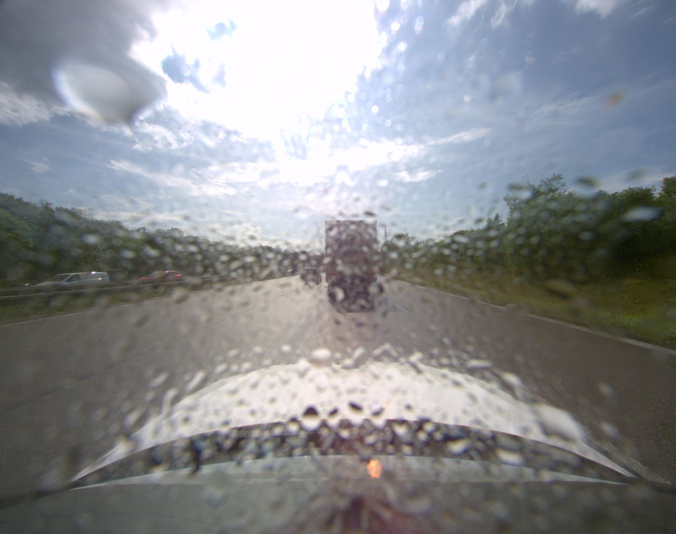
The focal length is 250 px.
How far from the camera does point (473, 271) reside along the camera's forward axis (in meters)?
26.7

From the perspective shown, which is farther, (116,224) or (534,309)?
(116,224)

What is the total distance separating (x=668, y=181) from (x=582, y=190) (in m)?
7.13

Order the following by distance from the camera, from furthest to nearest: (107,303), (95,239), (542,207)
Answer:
1. (95,239)
2. (542,207)
3. (107,303)

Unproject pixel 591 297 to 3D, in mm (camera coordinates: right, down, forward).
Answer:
(11414, 1435, 11601)

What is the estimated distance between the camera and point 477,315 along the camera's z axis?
25.0 ft

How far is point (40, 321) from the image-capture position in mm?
7561

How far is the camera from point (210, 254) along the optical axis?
259 ft

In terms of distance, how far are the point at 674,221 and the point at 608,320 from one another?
11075 millimetres

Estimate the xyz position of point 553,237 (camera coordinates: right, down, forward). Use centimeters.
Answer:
(1242, -166, 1493)

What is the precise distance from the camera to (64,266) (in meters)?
35.3

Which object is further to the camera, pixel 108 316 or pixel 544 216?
pixel 544 216

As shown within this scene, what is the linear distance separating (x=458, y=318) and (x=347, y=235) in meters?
6.70

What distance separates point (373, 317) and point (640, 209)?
16.2 metres

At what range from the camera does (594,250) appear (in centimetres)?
1379

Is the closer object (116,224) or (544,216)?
(544,216)

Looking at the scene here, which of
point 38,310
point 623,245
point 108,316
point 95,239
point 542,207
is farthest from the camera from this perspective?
point 95,239

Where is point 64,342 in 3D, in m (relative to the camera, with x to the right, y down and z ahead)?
(-5.98, 1.63, 5.44)

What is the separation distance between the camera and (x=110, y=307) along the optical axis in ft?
36.4

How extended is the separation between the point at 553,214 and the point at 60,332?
23.4 m

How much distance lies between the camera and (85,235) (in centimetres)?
3949

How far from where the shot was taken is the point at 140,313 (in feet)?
28.6

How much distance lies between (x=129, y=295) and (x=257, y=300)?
27.9ft
